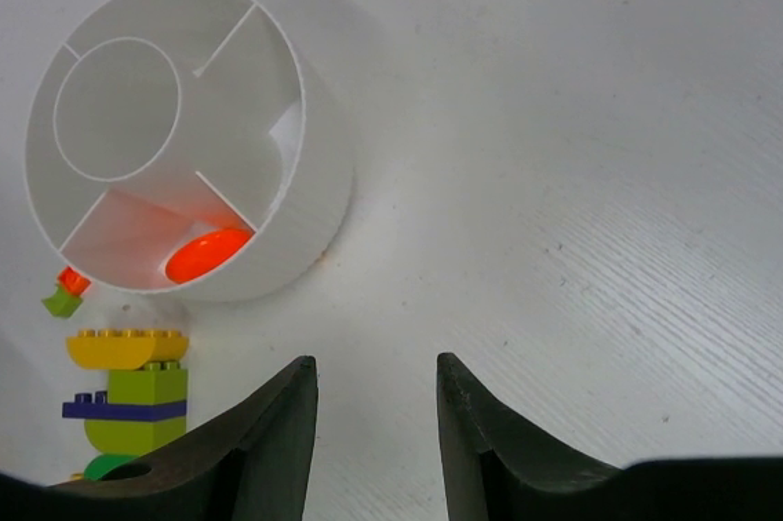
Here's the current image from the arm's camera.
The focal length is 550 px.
What is the Euclidean distance from the gripper fingertips to the round white divided dish @ (182, 123) in cm?
13.8 cm
how far till the fingertips are even with the small green brick @ (161, 382)
(Unit: cm)
8.3 cm
left or right for the small green brick @ (161, 382)
Left
